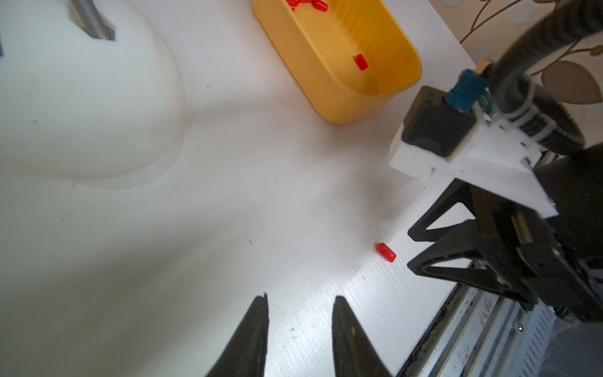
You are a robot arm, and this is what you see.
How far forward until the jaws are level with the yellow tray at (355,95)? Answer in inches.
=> 6.9 in
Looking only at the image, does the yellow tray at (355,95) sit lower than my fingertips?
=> No
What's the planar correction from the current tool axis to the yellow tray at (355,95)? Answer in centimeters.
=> Right by 5.6 cm, up by 7.0 cm
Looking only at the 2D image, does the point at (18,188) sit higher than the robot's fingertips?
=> Yes
